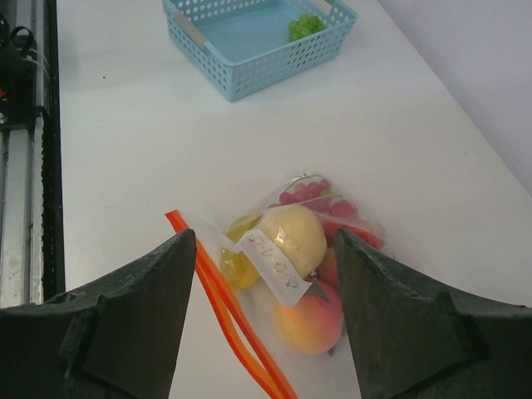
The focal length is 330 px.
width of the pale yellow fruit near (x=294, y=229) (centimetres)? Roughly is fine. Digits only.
7

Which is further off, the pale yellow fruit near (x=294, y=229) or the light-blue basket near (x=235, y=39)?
light-blue basket

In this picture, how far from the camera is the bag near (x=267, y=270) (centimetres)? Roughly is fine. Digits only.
29

